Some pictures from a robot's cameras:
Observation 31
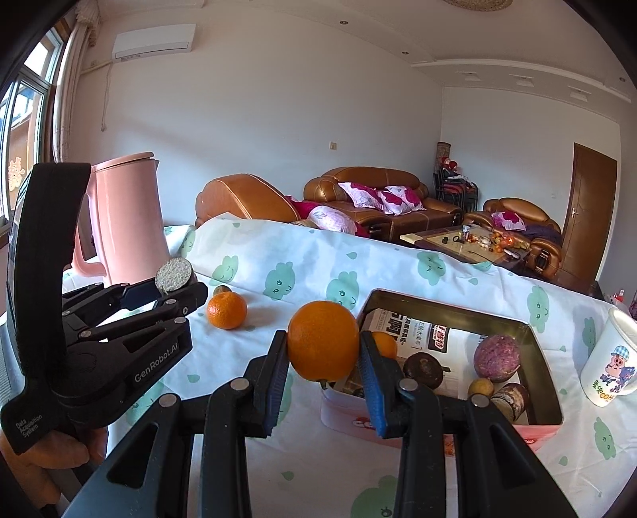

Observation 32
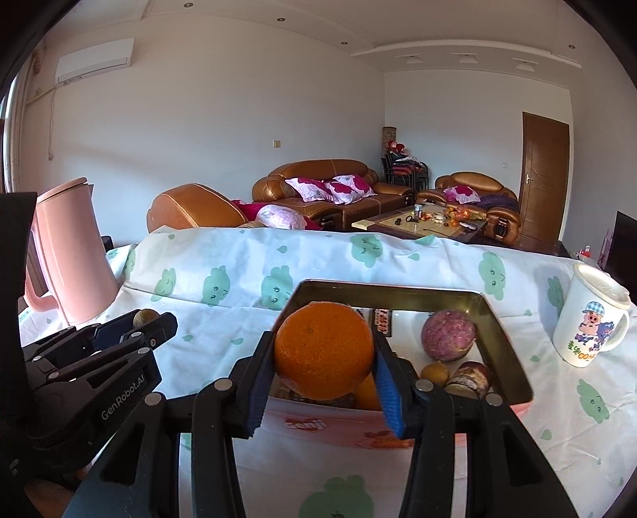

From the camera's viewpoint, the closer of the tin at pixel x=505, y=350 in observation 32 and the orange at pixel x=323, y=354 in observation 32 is the orange.
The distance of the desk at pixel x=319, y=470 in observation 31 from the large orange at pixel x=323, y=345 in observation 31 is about 10.6 cm.
